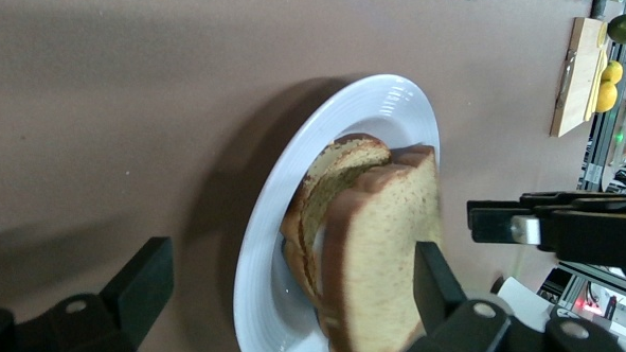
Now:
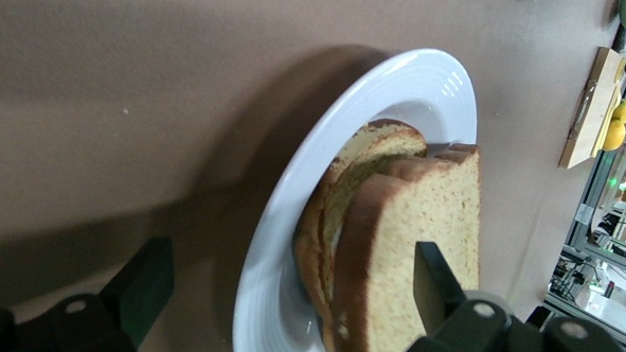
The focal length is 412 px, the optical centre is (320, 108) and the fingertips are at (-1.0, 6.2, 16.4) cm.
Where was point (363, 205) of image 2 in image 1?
[334, 219]
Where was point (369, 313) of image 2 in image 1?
[347, 304]
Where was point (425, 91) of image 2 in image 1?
[381, 108]
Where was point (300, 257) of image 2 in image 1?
[288, 259]
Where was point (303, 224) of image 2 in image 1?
[286, 232]
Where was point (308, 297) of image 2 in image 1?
[302, 290]
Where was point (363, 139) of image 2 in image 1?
[329, 157]
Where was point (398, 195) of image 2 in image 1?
[363, 207]
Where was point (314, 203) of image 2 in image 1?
[292, 215]
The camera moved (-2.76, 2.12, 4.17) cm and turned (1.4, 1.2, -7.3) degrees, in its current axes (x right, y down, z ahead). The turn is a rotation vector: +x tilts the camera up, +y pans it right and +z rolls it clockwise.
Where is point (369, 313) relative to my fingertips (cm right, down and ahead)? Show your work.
In image 1: (347, 304)
Lens distortion: small
Without the rotation = (347, 304) rotated by (-1.4, -1.2, 7.3) degrees = (313, 318)
Disparity in x = 313 - 369 = -56 px
Pixels from centre = 313 - 320 = -7 px
Depth = (focal length × move right - pixels from centre × move ahead) / disparity = (412 × (-2.76) - (-7) × 4.17) / (-56) = (-1137.12 - (-29.19)) / (-56) = -1107.93 / (-56) = 19.8 cm
Right of the camera = (x - centre x) × depth / focal length = (369 - 320) × 19.8 / 412 = 2.4 cm
Down from the camera = (y - centre y) × depth / focal length = (313 - 108) × 19.8 / 412 = 9.9 cm
From the fingertips = (right, down, depth) - fingertips = (2.4, 9.9, 19.8) - (-1.0, 6.2, 16.4) = (3.4, 3.7, 3.4) cm
Would closing now pinch that exact spot? no
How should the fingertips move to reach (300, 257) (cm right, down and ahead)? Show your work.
In image 1: (288, 259)
Lens distortion: small
Without the rotation = (288, 259) rotated by (-1.4, -1.2, 7.3) degrees = (259, 265)
Disparity in x = 259 - 300 = -41 px
Pixels from centre = 259 - 320 = -61 px
Depth = (focal length × move right - pixels from centre × move ahead) / disparity = (412 × (-2.76) - (-61) × 4.17) / (-41) = (-1137.12 - (-254.37)) / (-41) = -882.75 / (-41) = 21.5 cm
Right of the camera = (x - centre x) × depth / focal length = (300 - 320) × 21.5 / 412 = -1.0 cm
Down from the camera = (y - centre y) × depth / focal length = (257 - 108) × 21.5 / 412 = 7.8 cm
From the fingertips = (right, down, depth) - fingertips = (-1.0, 7.8, 21.5) - (-1.0, 6.2, 16.4) = (0.0, 1.6, 5.1) cm
Would closing now pinch that exact spot? no
